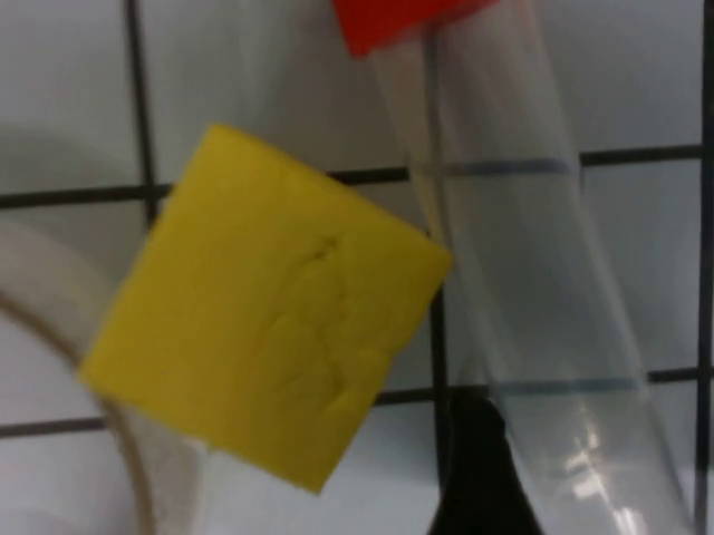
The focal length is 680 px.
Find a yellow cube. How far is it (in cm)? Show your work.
Position in the image: (269, 361)
Endpoints: (198, 438), (335, 182)
Apparent span = √((335 - 198)² + (438 - 182)²) = 290 px
Physical span ≈ 3.7 cm
Depth = focal length × physical span / apparent span = 680 × 3.7 / 290 = 8.7 cm
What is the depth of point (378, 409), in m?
0.124
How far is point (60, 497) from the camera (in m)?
0.122
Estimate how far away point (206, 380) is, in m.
0.086
